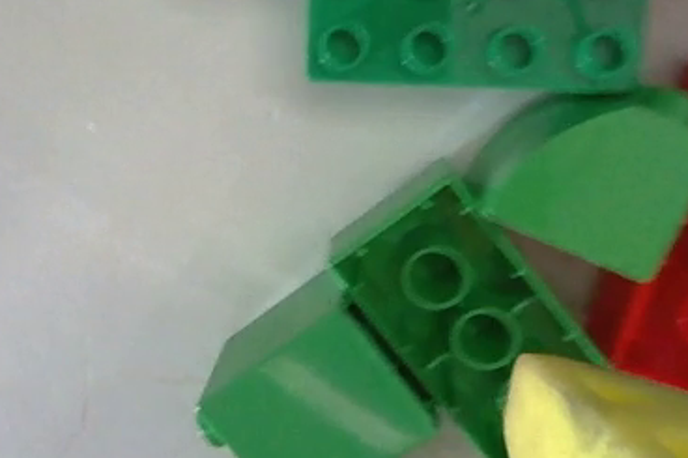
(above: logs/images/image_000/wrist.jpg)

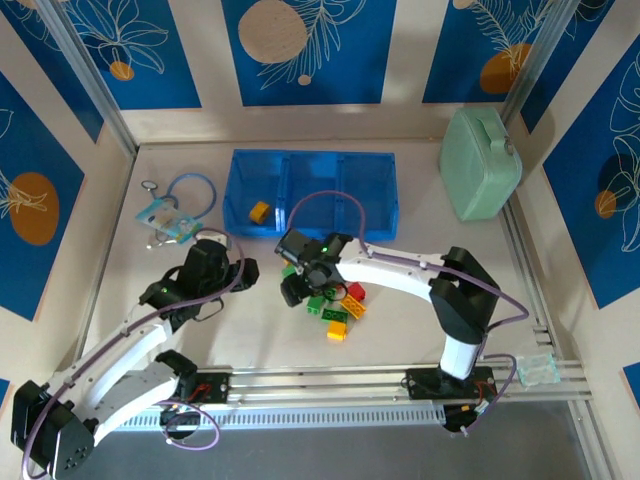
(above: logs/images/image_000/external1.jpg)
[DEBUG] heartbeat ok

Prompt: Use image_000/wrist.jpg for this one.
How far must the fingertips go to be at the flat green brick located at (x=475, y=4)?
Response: 3.3 inches

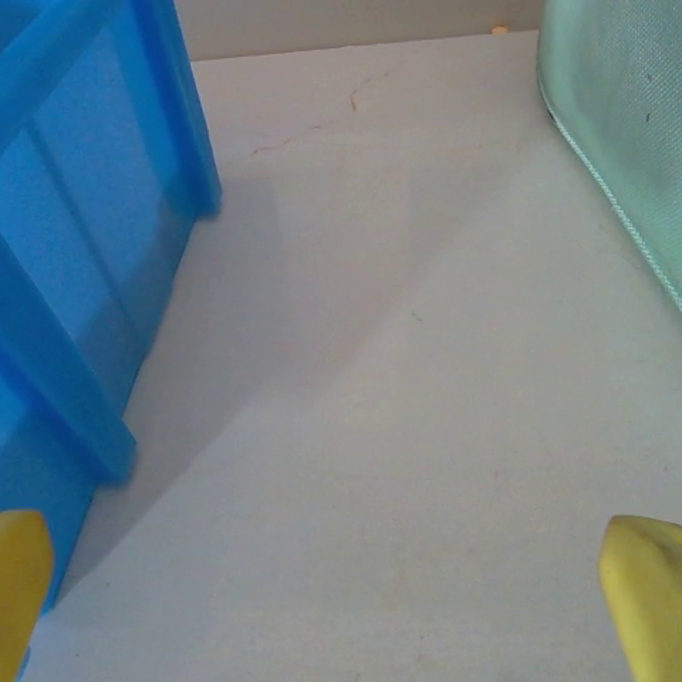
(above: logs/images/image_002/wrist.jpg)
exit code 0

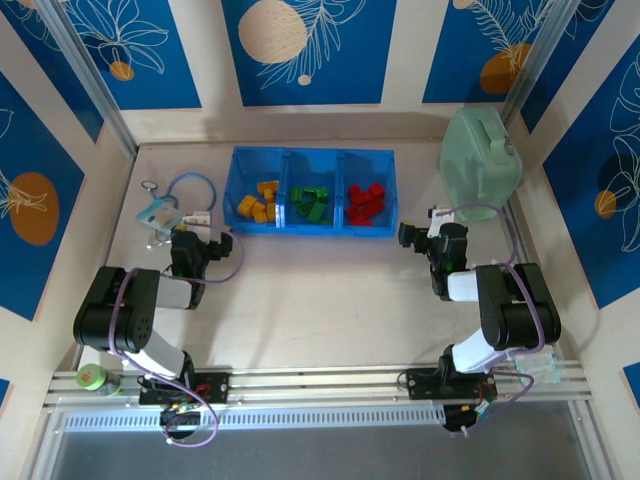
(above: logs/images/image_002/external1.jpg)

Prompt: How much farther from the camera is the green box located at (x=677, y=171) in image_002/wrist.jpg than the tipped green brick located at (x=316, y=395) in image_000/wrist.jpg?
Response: 1.5 inches

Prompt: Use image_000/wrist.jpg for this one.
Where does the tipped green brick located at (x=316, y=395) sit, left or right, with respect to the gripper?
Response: right

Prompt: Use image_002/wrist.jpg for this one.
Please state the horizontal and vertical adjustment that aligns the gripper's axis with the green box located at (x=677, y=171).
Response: right 4.6 inches, up 1.6 inches

